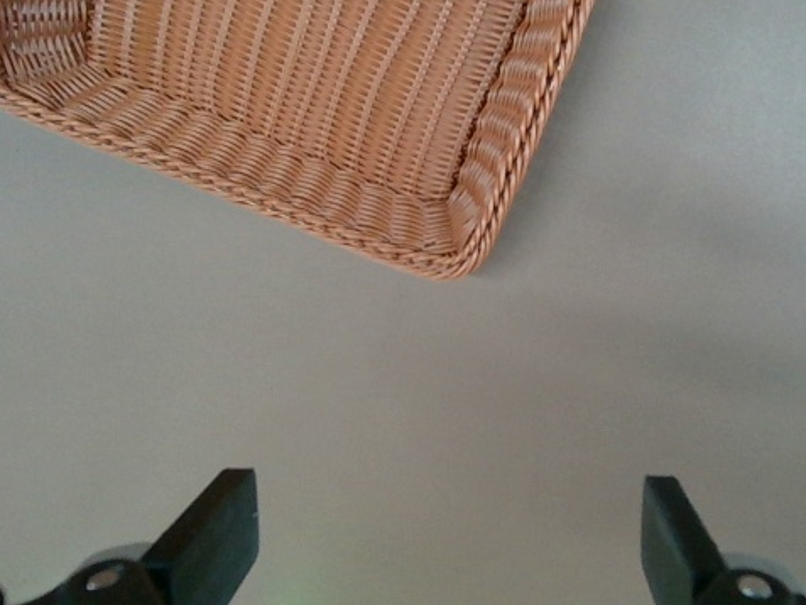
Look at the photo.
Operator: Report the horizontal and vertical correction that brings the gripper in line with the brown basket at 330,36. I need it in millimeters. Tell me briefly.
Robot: 101 millimetres left and 192 millimetres up.
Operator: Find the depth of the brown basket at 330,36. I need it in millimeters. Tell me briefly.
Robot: About 448 millimetres from the camera.
